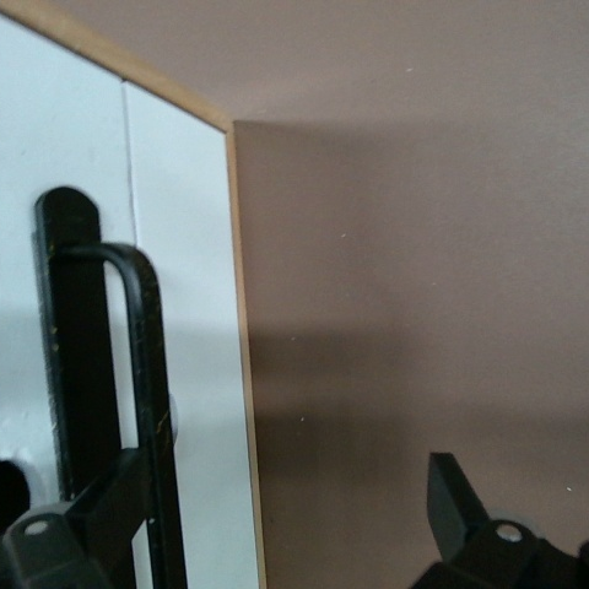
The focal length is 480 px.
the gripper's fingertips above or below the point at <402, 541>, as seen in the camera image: above
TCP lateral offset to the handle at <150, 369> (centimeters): left: 5
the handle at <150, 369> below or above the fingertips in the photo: above
